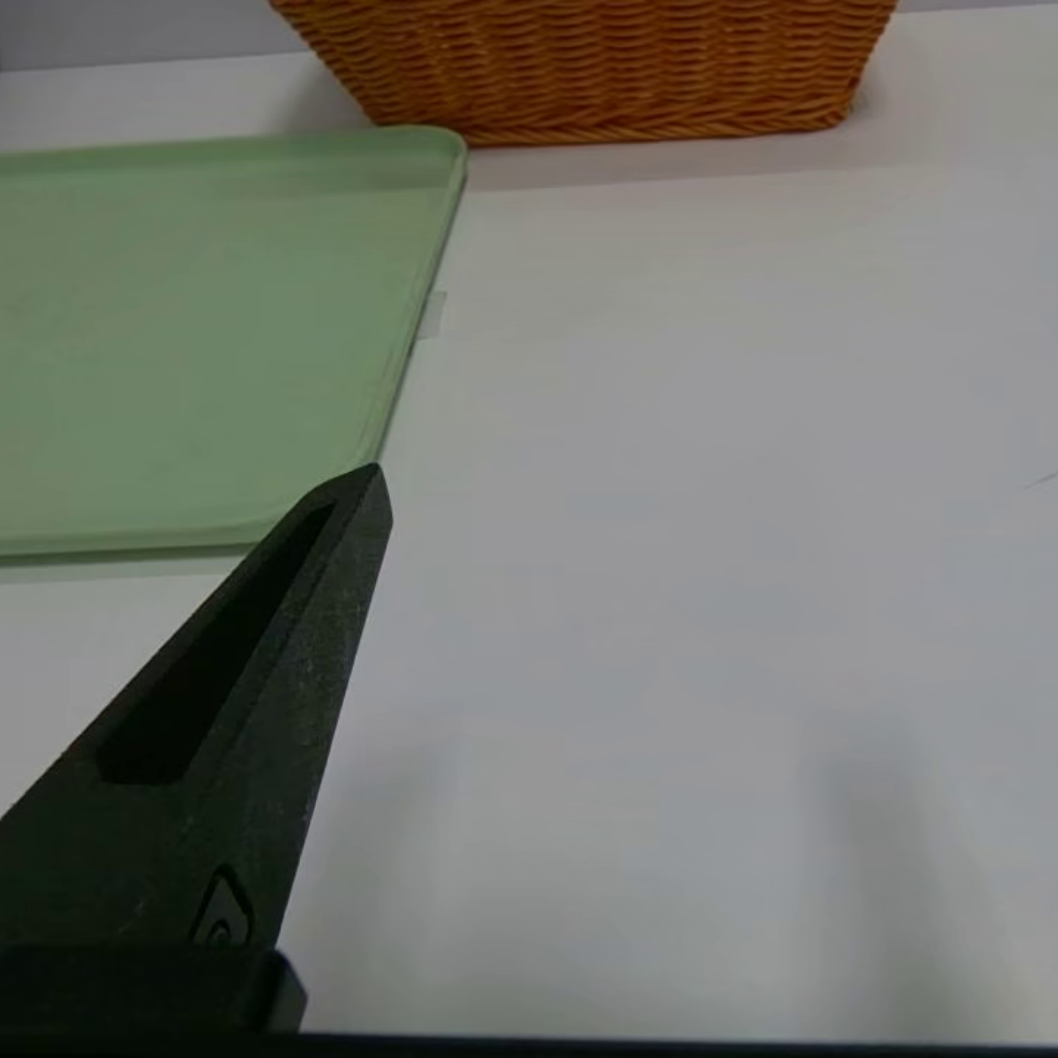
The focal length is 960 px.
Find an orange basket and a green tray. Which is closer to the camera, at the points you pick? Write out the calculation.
Orange basket: pixel (519, 71), depth: about 41.6 cm
Green tray: pixel (62, 347), depth: about 34.6 cm
Comparison: 34.6 < 41.6
Answer: green tray
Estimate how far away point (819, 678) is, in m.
0.227
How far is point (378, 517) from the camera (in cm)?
11.7
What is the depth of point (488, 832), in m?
0.204
